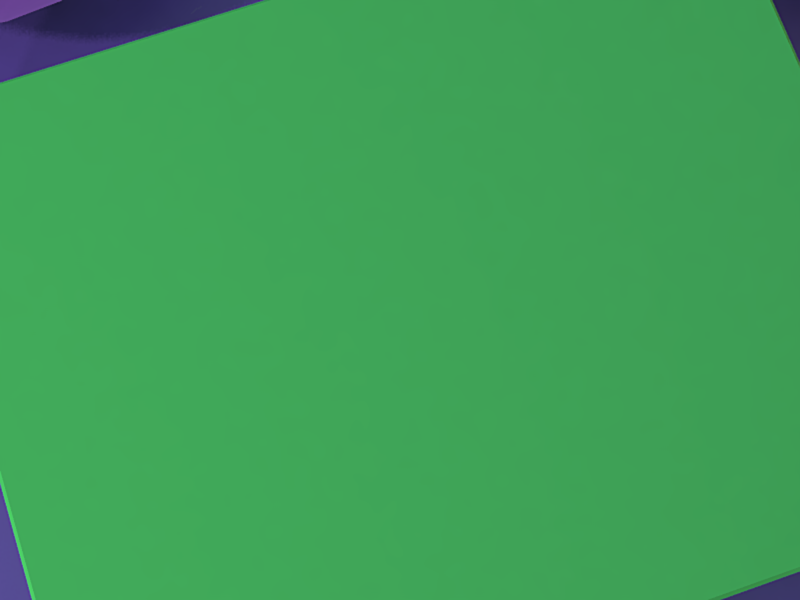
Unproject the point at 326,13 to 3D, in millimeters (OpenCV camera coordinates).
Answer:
(-15, -60, 296)

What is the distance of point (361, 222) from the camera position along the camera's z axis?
285 mm

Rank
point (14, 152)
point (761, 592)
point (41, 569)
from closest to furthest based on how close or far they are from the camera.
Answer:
point (41, 569)
point (14, 152)
point (761, 592)

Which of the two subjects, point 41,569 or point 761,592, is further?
point 761,592

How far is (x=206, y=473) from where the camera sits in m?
0.272

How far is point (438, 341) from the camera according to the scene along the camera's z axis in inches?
10.97

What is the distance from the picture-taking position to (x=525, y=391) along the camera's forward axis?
0.276 m

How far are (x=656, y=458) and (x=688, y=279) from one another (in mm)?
37

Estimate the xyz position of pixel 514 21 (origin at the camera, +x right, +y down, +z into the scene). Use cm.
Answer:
(2.4, -5.8, 29.6)

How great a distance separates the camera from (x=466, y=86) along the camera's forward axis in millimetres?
292

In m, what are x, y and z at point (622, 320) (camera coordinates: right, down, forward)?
(0.044, 0.004, 0.280)

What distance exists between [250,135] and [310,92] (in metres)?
0.015

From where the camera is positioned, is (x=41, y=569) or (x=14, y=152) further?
(x=14, y=152)

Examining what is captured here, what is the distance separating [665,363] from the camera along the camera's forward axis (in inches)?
10.93

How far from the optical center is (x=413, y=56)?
294 millimetres

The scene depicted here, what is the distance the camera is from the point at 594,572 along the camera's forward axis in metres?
0.268

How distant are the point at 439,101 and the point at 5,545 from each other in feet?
0.454

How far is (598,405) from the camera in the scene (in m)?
0.276

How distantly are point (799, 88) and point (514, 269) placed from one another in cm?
7.1

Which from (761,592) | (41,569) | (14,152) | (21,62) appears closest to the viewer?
(41,569)

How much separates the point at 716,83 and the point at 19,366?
0.153 metres

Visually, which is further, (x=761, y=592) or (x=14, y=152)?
(x=761, y=592)

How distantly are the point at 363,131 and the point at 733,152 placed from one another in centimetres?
7.6
